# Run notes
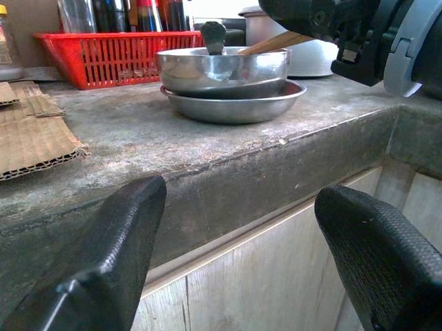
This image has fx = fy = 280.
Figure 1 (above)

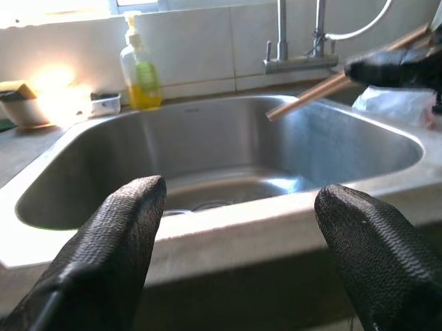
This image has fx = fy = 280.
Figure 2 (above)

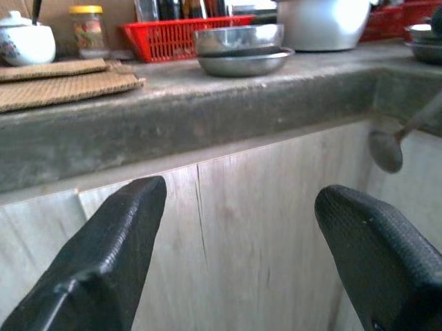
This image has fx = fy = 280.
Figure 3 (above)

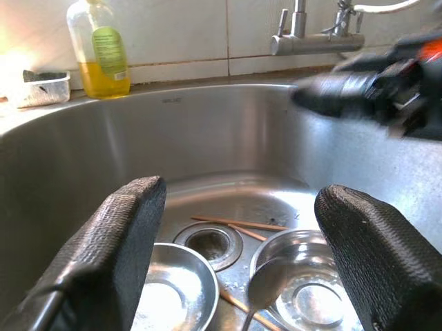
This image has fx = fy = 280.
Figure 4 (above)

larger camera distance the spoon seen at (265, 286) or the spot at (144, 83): The spot at (144, 83)
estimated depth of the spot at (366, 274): 7.0 centimeters
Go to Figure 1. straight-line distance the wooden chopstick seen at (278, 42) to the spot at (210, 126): 10.2 centimeters
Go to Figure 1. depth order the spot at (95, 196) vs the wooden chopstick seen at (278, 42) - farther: The wooden chopstick seen at (278, 42)
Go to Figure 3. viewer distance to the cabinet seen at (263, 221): 48.3 centimeters
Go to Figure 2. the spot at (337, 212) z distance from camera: 8.7 centimeters
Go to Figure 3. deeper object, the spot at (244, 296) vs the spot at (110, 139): The spot at (244, 296)
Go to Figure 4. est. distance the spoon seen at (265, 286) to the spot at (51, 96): 37.4 centimeters
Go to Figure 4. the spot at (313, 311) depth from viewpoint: 31.4 centimeters
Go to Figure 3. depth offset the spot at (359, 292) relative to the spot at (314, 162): -39.4 centimeters
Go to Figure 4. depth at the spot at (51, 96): 38.3 centimeters
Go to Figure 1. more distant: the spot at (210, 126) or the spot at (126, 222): The spot at (210, 126)
